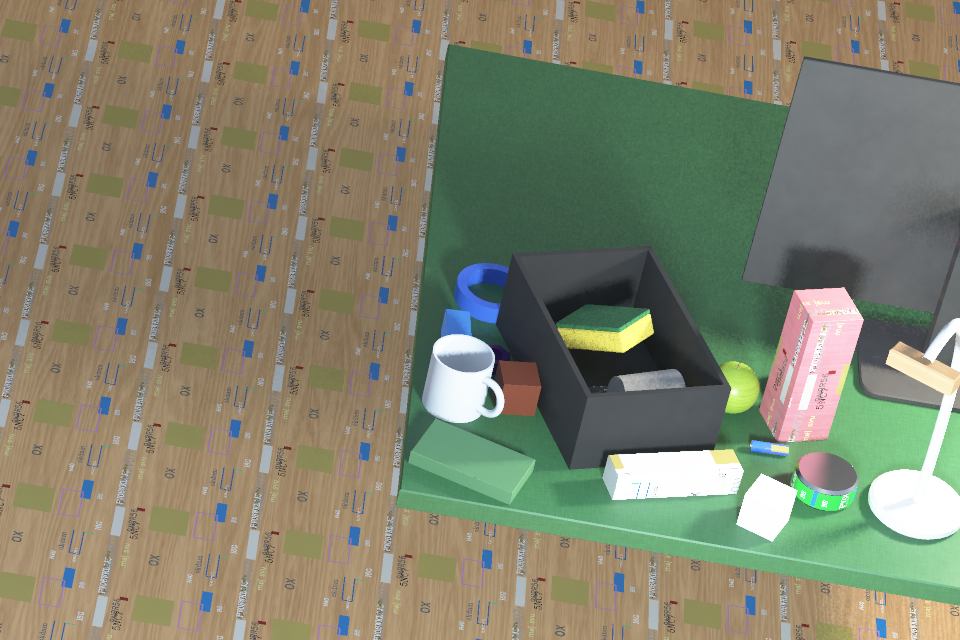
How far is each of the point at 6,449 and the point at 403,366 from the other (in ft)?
2.319

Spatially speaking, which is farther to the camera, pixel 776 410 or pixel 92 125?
pixel 92 125

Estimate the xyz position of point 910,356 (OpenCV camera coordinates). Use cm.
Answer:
(52.5, 4.4, 475.3)

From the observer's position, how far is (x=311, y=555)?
19.490 feet

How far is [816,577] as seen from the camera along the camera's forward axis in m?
4.961

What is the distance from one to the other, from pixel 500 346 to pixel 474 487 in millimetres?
281

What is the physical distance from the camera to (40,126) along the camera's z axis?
6.693m

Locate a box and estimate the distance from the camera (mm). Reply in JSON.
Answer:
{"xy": [672, 474], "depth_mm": 4972}

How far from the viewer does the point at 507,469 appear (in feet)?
16.238

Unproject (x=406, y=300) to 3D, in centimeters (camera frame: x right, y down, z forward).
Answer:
(-12.2, -3.2, 649.3)

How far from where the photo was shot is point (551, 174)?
217.36 inches

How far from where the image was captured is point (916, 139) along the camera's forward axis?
200.15 inches

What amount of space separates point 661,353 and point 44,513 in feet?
3.863

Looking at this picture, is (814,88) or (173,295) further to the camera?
(173,295)

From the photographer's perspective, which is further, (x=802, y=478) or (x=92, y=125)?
(x=92, y=125)

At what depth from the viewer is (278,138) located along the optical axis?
22.292 ft

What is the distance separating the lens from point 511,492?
4915 mm

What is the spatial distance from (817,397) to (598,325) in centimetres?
30.1
